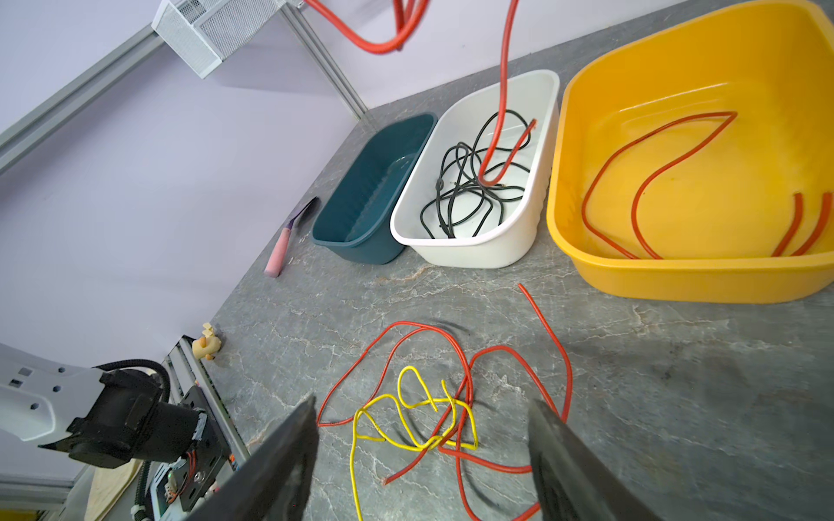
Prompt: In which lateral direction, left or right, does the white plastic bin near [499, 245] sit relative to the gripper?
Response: right

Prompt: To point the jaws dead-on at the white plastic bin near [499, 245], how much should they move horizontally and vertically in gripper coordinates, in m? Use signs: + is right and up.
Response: 0.073, -0.027

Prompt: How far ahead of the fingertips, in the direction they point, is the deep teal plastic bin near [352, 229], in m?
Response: 0.401

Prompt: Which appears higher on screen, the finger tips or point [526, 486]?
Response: the finger tips

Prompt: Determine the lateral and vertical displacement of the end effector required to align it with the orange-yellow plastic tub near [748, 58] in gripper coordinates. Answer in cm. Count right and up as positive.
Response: 28.7, 11.3

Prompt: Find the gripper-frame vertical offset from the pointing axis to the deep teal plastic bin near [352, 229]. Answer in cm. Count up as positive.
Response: -10.6

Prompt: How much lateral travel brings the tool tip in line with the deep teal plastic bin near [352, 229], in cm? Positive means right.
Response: -11.4

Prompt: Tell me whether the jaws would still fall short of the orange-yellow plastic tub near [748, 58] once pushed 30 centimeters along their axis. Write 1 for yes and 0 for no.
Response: 0

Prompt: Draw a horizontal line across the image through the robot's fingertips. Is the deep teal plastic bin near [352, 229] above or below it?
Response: above

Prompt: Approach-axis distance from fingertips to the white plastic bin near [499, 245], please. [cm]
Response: 17.4

